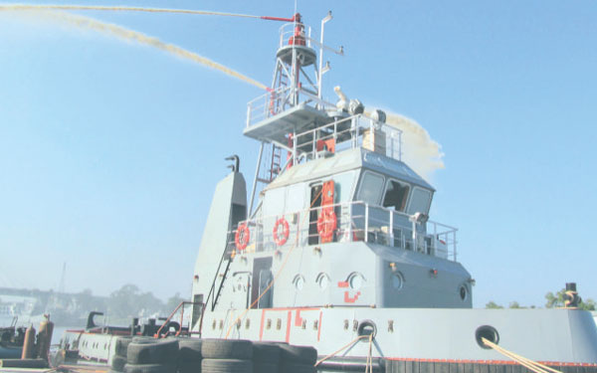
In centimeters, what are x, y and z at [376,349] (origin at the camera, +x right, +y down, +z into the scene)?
(156, 327, 1052)

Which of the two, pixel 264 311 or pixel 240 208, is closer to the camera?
pixel 264 311

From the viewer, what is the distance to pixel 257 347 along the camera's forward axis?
991cm

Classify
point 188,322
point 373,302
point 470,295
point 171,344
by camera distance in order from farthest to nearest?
point 188,322 > point 470,295 > point 373,302 > point 171,344

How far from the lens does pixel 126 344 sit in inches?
412

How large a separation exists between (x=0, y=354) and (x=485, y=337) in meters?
15.2

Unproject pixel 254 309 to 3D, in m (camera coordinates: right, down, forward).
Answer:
(-1.11, 3.09, 13.16)

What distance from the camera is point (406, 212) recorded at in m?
15.2

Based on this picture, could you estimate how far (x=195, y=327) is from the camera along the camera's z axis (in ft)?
54.7

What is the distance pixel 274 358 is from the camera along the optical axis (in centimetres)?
990

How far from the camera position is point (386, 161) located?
49.6 ft

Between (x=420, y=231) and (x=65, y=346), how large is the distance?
13107 mm

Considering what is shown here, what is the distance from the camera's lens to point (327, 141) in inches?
650

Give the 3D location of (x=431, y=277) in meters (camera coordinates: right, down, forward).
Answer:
(3.24, 2.21, 12.81)

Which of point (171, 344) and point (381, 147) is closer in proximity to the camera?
point (171, 344)

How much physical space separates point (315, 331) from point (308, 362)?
4.18 ft

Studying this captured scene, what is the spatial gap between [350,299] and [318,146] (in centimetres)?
643

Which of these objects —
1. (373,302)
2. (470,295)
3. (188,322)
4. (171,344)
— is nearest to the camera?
(171,344)

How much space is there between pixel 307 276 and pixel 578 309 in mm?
5950

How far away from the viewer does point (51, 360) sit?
61.4 ft

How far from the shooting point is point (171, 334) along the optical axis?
1593 centimetres

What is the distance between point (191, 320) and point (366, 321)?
780 cm
